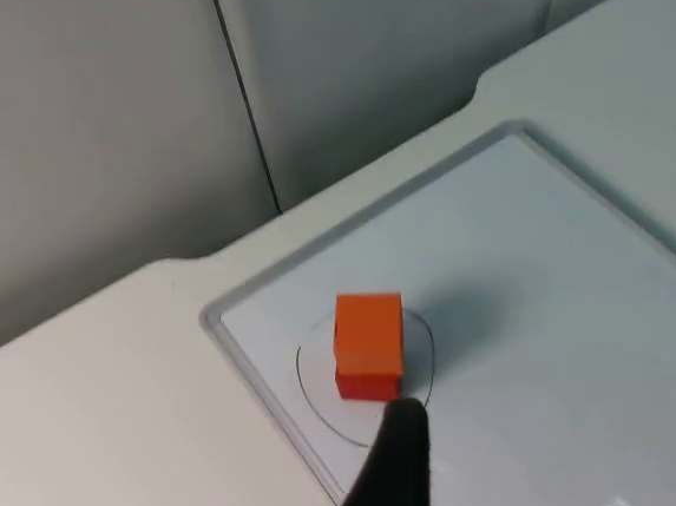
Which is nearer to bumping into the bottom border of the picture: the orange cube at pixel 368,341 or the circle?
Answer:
The circle.
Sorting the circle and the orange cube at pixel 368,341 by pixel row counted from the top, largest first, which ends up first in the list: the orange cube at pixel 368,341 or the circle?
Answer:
The circle.
